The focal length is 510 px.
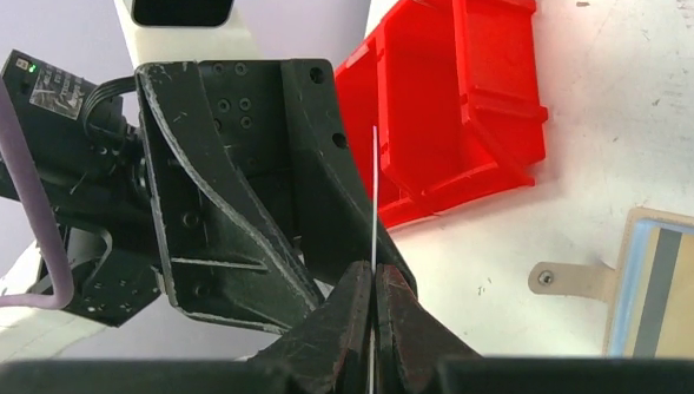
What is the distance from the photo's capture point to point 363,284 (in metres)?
0.120

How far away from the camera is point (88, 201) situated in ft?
0.929

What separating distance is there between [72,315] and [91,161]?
12.4 cm

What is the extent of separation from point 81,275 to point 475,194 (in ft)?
0.913

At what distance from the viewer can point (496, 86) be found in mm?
358

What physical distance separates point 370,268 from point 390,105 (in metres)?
0.328

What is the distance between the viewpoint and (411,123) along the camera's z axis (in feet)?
1.492

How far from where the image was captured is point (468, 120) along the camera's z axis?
33.7 cm

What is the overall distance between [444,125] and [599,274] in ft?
0.666

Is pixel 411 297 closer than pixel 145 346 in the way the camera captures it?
Yes

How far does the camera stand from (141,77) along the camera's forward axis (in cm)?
19.9

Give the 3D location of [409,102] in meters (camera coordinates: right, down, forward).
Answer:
(0.057, -0.085, 0.458)

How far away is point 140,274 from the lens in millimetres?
319

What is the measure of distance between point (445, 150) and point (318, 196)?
0.270 meters

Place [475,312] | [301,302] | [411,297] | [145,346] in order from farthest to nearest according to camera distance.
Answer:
[145,346], [475,312], [301,302], [411,297]

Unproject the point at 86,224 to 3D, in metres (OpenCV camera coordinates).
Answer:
(-0.144, 0.016, 0.294)

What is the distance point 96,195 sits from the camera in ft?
0.929

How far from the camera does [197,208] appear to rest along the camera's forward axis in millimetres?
212

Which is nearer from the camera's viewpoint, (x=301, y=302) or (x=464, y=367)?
(x=464, y=367)

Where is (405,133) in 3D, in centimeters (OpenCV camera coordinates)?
(5.3, -5.5, 44.9)

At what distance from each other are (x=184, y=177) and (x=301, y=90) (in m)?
0.061

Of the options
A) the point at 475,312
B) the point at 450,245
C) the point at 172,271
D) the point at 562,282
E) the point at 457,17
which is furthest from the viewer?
the point at 450,245

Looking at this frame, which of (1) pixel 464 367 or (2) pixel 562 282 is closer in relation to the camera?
(1) pixel 464 367
